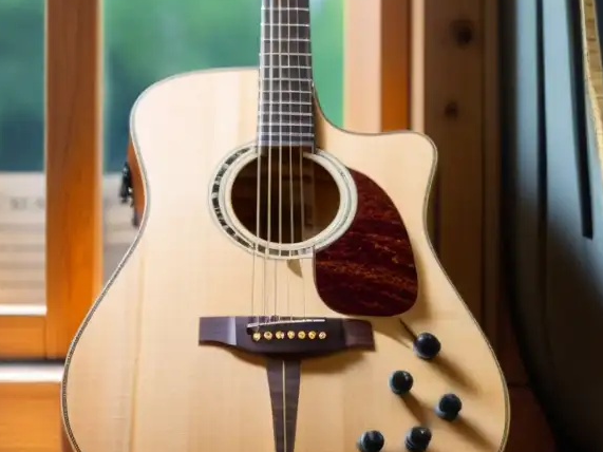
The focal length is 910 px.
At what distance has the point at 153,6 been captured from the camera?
4.39 feet

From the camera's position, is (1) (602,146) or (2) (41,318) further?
(2) (41,318)

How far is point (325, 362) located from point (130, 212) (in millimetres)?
528

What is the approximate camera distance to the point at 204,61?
53.3 inches

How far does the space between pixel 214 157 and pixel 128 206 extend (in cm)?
37

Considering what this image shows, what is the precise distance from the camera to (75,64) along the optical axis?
4.08 ft

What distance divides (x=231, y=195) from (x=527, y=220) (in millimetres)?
376

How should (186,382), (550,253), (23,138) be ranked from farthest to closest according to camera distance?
1. (23,138)
2. (550,253)
3. (186,382)

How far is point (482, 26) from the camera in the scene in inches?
48.4

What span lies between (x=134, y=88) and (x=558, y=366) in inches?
27.7

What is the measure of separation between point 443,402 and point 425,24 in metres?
0.54

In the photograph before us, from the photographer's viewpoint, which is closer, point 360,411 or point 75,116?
point 360,411

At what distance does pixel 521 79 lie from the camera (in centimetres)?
115

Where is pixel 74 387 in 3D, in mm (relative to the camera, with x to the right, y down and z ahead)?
(-219, 155, 868)

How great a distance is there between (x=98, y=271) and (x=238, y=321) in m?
0.43

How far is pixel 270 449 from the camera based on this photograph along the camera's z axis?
0.85m

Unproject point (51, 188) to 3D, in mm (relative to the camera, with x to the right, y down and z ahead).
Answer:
(-351, -52, 1253)

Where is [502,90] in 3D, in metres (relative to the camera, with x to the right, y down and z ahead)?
(0.27, -0.18, 1.23)

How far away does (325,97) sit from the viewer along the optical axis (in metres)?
1.41

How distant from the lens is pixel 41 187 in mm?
1325

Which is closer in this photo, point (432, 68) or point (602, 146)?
point (602, 146)

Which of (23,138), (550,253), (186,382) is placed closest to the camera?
(186,382)

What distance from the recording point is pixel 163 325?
91 centimetres
